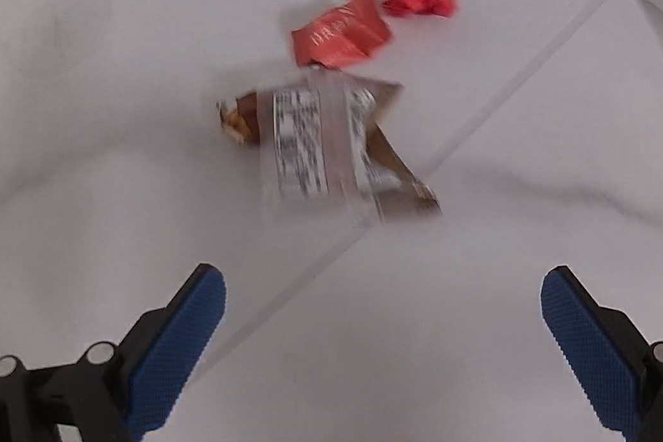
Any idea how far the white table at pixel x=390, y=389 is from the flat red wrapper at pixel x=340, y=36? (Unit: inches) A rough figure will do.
Straight line: 9 in.
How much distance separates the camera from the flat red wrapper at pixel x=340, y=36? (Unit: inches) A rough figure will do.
Depth: 10 in.
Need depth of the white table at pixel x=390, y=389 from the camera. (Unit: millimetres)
About 194 mm from the camera.
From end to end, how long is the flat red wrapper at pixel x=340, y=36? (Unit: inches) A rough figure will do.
Looks like 3 in.
